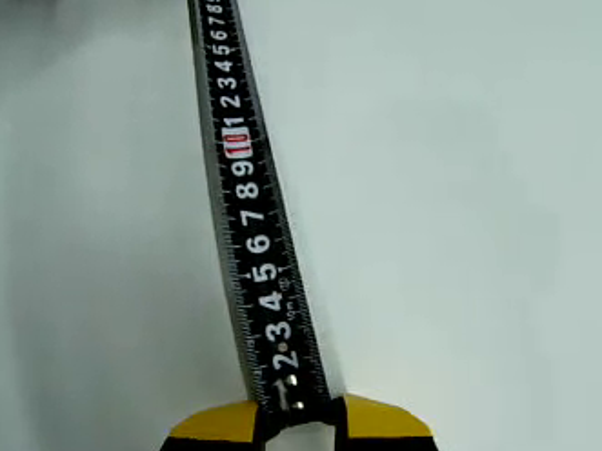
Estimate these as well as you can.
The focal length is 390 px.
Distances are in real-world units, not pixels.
[INFO] pixel (57, 399) / pixel (490, 271) distance: 18.4 cm
[INFO] distance from camera to the blade @ (250, 202): 12.7 cm
[INFO] closest between pixel (180, 60) and pixel (135, 386): Pixel (135, 386)
[INFO] pixel (551, 386) z distance from camera: 12.7 cm
[INFO] less depth (pixel (506, 6) vs pixel (57, 399)): Pixel (57, 399)
